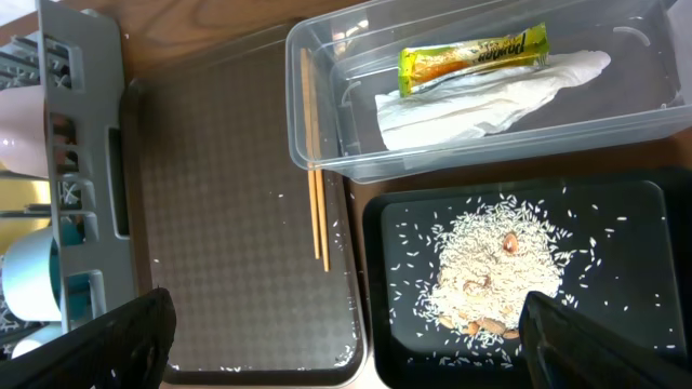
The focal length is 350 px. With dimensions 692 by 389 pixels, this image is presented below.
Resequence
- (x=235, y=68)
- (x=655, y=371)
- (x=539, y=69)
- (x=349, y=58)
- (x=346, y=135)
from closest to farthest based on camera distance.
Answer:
(x=655, y=371) < (x=539, y=69) < (x=349, y=58) < (x=346, y=135) < (x=235, y=68)

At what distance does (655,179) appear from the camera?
11.72 inches

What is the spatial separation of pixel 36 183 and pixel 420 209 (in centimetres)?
49.8

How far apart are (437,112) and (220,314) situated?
34.2 centimetres

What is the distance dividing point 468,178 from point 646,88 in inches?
6.45

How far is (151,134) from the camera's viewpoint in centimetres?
46.7

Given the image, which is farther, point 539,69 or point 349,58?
point 349,58

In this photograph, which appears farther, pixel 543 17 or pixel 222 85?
pixel 222 85

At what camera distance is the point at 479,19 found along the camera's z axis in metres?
0.323

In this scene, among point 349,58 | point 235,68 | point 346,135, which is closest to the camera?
point 349,58

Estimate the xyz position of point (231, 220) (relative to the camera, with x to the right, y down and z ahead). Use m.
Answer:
(-0.135, 0.034, 0.426)

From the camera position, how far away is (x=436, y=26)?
32.9 centimetres

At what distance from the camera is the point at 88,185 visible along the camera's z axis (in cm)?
42.4

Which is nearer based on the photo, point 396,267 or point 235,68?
point 396,267

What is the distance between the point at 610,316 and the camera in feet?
1.002

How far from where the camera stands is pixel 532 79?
0.996 feet

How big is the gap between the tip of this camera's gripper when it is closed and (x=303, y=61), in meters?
0.259

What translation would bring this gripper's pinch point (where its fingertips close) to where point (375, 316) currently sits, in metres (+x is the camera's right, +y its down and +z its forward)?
(0.034, 0.092, 0.266)

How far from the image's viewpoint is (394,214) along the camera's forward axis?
367 millimetres

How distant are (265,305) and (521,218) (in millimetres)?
290

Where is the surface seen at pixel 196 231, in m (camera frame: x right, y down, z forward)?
(-0.185, 0.049, 0.442)

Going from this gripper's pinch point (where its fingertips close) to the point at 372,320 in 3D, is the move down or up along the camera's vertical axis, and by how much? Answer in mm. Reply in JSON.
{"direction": "down", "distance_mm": 96}

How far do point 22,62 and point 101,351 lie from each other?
56.9 cm

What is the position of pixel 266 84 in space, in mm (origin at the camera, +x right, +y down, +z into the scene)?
(-91, -129, 417)

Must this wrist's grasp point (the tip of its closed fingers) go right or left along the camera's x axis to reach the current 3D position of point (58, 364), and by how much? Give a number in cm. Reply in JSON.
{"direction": "left", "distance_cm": 4.8}

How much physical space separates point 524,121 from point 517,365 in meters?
0.228

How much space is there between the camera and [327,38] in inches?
12.32
